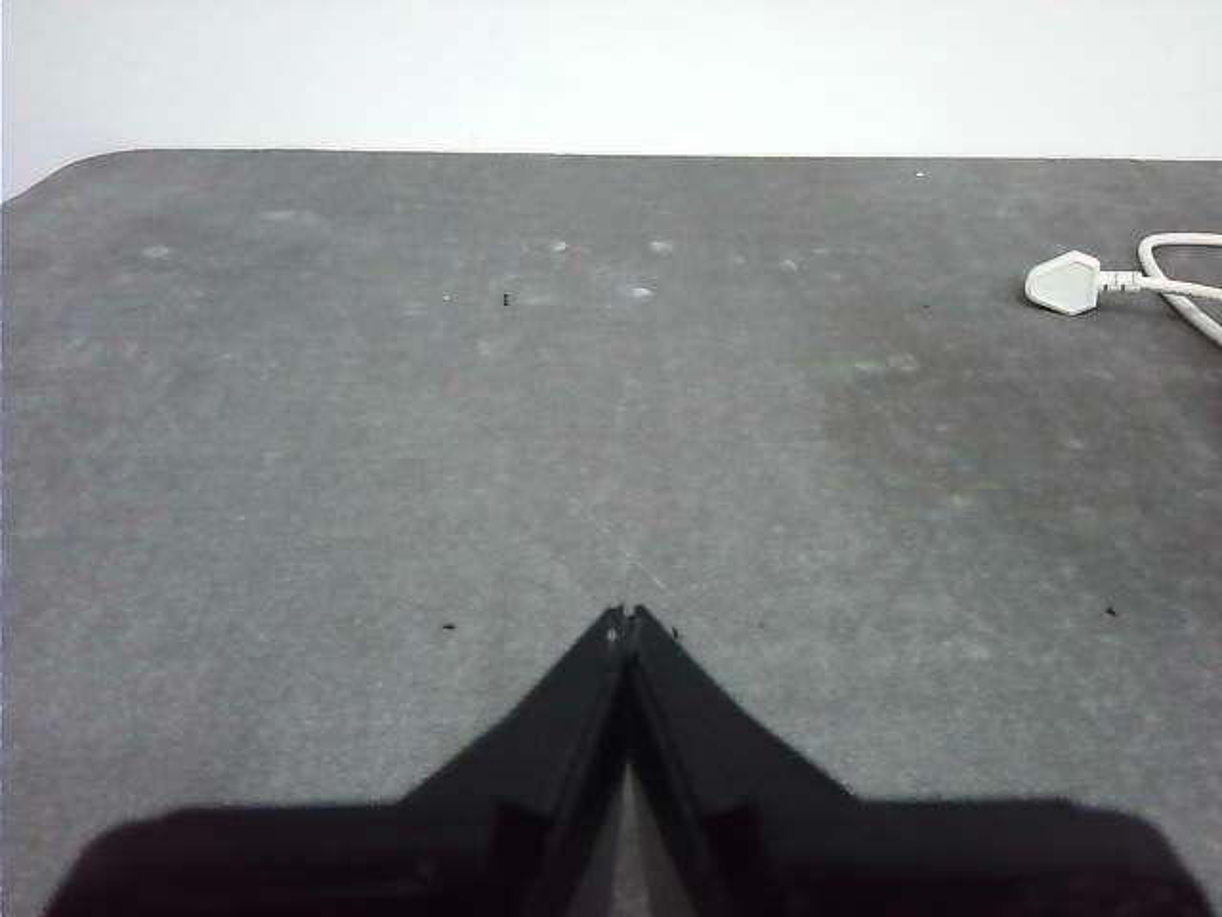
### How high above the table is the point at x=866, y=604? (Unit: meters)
0.000 meters

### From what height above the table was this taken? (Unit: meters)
0.206 meters

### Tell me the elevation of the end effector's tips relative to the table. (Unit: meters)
0.110 meters

